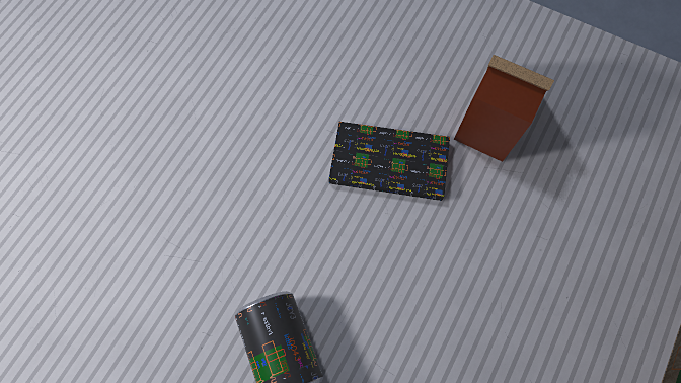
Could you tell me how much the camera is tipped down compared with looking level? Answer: 72 degrees
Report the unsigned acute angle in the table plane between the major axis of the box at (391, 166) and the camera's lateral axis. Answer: 9 degrees
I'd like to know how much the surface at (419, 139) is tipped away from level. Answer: 0 degrees
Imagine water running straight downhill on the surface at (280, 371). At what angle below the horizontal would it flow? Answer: 6 degrees
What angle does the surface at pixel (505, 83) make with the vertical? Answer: 90 degrees
